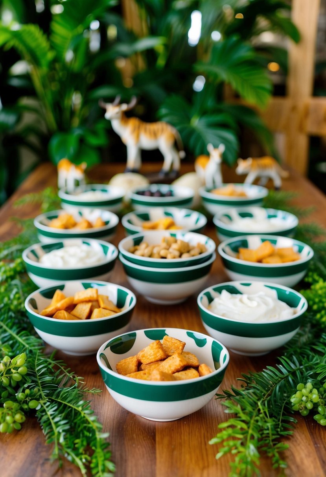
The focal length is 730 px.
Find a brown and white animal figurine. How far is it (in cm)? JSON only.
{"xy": [143, 136], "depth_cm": 142.4}
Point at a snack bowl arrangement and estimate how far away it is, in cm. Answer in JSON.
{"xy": [166, 390], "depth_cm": 67.9}
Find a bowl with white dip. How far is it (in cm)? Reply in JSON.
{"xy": [251, 315], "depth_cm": 80.4}
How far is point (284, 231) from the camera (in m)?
1.087
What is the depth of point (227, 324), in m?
0.790
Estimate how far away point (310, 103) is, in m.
1.876
